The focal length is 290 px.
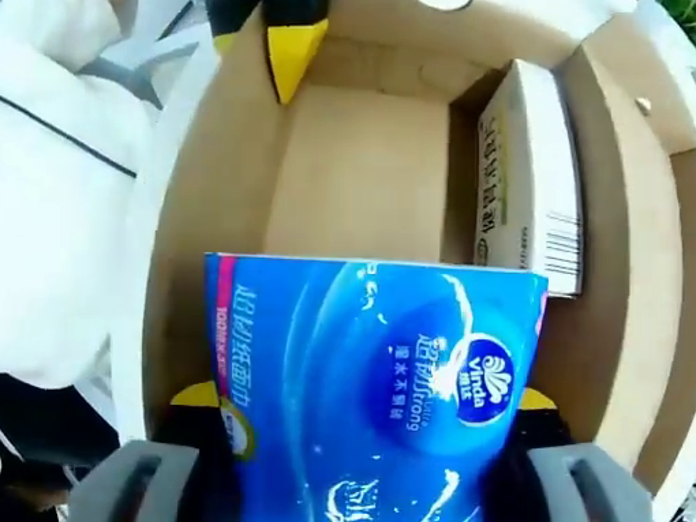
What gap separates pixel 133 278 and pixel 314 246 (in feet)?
0.446

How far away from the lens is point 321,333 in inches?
2.47

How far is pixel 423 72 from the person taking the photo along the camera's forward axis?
0.139 metres

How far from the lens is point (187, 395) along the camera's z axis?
0.080m

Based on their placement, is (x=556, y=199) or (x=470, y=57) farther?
(x=470, y=57)

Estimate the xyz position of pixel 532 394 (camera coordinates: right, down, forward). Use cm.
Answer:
(6.5, 4.7, 7.8)

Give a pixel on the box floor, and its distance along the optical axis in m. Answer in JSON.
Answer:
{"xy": [358, 177], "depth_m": 0.162}

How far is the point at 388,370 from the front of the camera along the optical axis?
6.1 cm

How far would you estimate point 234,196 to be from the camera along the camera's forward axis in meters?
0.115

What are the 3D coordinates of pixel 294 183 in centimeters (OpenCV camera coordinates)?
(-3.2, -4.6, 16.3)

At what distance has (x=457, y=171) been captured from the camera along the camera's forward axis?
0.529ft

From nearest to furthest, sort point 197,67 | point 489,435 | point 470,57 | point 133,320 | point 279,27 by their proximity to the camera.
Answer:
1. point 489,435
2. point 279,27
3. point 470,57
4. point 133,320
5. point 197,67

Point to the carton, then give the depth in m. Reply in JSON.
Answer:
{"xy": [530, 177], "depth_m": 0.097}

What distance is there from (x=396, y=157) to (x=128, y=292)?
205 mm

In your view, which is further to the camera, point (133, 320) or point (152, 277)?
point (133, 320)

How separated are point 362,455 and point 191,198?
0.091m

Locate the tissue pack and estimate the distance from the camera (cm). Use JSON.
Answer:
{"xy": [371, 389], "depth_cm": 6.1}

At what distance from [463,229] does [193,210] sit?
13.9cm

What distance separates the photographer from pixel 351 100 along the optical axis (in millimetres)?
167

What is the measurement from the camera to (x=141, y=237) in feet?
0.541
